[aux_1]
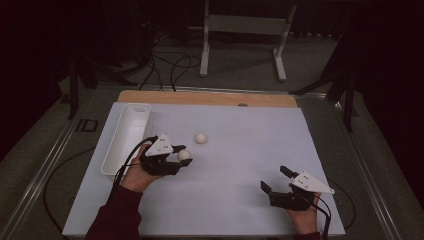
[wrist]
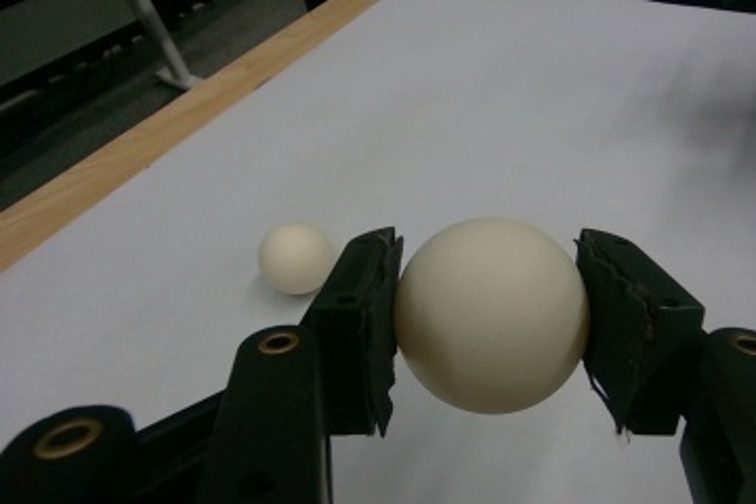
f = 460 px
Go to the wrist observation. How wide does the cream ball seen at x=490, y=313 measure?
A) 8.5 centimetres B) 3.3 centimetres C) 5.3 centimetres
B)
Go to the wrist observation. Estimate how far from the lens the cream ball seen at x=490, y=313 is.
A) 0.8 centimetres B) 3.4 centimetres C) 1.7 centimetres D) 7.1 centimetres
D)
